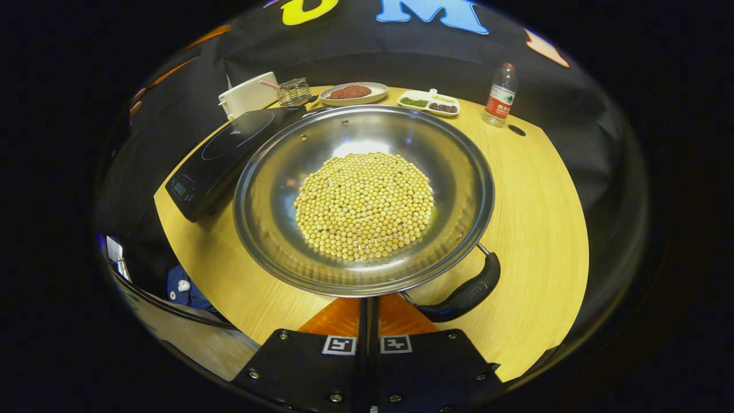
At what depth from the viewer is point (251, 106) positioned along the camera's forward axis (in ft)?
1.506

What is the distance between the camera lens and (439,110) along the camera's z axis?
1.136 feet

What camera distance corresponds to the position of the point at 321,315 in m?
0.095

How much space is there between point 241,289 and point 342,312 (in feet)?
0.532

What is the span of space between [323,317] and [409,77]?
0.698 m

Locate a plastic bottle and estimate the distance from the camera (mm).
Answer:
(500, 95), 259 mm

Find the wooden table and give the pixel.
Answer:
[539, 218]

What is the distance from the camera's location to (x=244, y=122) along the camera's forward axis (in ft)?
1.118

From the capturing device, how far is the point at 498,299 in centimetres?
14.3

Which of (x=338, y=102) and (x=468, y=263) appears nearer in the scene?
(x=468, y=263)

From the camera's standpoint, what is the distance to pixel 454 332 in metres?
0.064

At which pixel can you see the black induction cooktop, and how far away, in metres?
(229, 149), 0.269 metres

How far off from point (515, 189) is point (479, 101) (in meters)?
0.424

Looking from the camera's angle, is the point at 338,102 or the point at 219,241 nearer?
the point at 219,241

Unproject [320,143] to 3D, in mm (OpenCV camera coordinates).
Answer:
(-65, -105, 230)

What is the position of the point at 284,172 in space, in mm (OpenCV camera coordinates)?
(-104, -55, 208)

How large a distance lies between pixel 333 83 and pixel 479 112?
22.18 inches

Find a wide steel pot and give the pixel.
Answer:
[275, 172]

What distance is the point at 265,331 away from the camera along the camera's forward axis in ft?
0.460

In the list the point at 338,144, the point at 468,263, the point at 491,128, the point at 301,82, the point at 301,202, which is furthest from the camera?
the point at 301,82

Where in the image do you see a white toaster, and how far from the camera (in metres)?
(249, 95), 0.417 metres

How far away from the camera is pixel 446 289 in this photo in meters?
0.161

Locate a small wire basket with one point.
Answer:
[293, 90]
